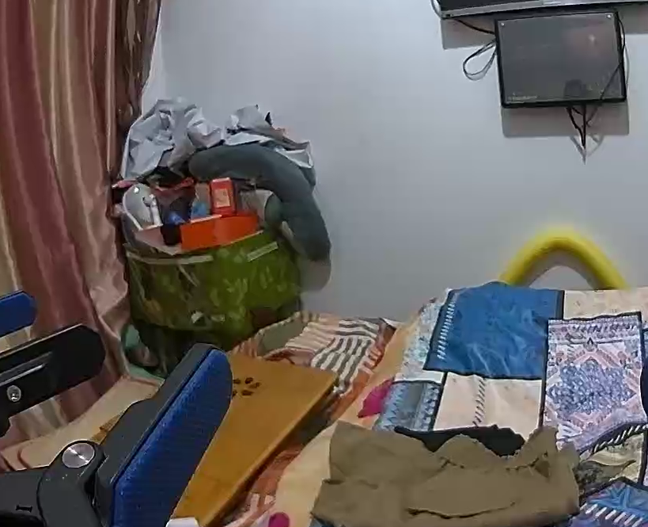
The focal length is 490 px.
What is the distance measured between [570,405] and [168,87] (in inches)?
84.08

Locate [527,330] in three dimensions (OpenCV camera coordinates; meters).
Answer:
(0.352, 0.124, 0.803)

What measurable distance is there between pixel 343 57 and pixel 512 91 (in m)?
0.650

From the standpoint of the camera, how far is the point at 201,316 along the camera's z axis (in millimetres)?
1737

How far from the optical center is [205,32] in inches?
77.57

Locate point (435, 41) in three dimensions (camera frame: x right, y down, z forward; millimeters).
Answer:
(354, -747, 1499)

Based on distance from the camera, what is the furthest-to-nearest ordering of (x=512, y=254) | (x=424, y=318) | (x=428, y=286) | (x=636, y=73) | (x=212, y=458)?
(x=428, y=286) > (x=512, y=254) > (x=636, y=73) > (x=424, y=318) > (x=212, y=458)

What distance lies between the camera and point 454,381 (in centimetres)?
76.9

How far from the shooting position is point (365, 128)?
67.70 inches

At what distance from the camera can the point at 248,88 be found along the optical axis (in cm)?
192.4

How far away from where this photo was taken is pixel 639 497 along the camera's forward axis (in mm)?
368

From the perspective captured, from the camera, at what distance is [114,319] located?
5.708ft

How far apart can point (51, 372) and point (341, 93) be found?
1.726 meters

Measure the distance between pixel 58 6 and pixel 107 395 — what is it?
4.750ft

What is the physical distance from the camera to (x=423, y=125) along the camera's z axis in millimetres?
1607

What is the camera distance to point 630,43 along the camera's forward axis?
117.7 centimetres

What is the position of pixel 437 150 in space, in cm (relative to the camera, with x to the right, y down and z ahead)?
(38.4, -38.6, 160.7)

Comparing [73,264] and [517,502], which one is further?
[73,264]

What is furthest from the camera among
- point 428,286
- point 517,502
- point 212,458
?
point 428,286

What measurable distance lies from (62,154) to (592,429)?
1878 millimetres

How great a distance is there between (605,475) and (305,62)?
5.616ft

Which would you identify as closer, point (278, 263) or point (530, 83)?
point (530, 83)

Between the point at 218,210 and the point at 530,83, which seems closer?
the point at 530,83
